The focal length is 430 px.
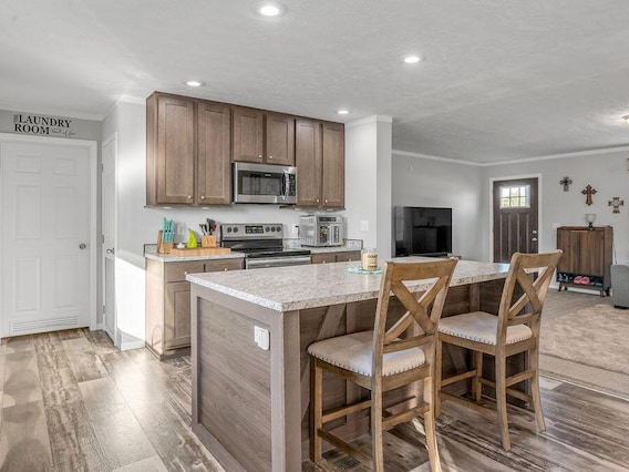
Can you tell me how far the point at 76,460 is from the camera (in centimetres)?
219

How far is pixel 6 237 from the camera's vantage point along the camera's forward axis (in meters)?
4.47

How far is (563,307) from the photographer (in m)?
5.94

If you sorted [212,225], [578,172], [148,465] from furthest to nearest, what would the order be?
[578,172], [212,225], [148,465]

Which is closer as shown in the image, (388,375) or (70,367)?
(388,375)

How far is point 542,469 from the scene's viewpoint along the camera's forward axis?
2.05 metres

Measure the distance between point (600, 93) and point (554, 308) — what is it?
9.81 ft

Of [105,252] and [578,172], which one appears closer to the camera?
[105,252]

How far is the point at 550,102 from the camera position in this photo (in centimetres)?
439

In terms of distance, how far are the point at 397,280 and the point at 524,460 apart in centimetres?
126

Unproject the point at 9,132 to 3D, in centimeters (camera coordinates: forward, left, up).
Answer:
(443, 311, 105)

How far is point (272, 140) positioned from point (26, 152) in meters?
2.57

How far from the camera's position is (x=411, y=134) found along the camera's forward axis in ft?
19.7

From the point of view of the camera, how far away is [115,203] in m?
4.16

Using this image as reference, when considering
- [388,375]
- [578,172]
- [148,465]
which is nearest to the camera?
[388,375]

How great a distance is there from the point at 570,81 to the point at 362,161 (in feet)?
7.15

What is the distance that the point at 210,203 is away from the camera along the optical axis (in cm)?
438

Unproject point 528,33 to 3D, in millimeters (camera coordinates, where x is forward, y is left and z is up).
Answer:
(2757, -1371, 1293)

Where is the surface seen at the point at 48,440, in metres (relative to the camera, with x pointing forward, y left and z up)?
(2.40, 1.47, -1.13)

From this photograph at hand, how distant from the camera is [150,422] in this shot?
2.59 m

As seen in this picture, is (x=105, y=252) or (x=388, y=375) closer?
(x=388, y=375)

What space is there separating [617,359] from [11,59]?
5391mm

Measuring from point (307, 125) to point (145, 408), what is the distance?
3.40m
